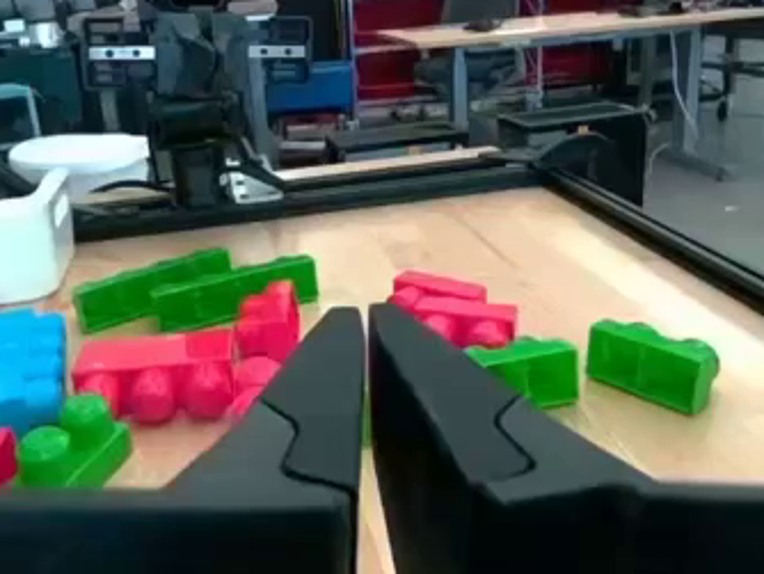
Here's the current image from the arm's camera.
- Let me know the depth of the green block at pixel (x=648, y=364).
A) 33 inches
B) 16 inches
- B)
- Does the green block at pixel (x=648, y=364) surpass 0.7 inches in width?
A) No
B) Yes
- B)
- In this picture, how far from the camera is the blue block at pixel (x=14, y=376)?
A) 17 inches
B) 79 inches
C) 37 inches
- A)
